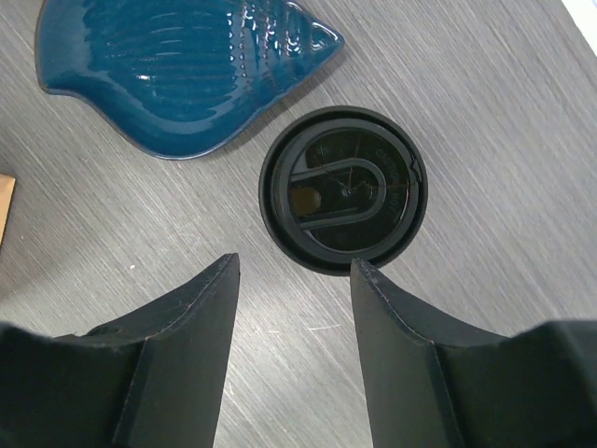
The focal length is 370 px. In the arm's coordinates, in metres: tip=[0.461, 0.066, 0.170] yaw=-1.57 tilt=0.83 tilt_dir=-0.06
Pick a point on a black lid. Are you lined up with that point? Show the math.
Black lid: pixel (342, 182)
Where the gripper would land if lowered vertically: (289, 255)
Offset right in the picture ≈ 0.026 m
Offset up in the picture ≈ 0.037 m
Picture right, in the arm's axes = (cos(yaw), sin(yaw)) = (cos(-1.57), sin(-1.57)) = (0.001, -1.000)
Picture up, in the arm's axes = (-sin(yaw), cos(yaw)) = (1.000, 0.001)
Move = offset right × picture right + offset up × picture up = 0.026 × (0.001, -1.000) + 0.037 × (1.000, 0.001) = (0.037, -0.026) m
Goal = tip + move = (0.461, 0.066) + (0.037, -0.026) = (0.498, 0.040) m
Length of the move = √(0.037² + (-0.026)²) = 0.045 m
Lined up (within 0.02 m)? 0.045 ≥ 0.02, so no
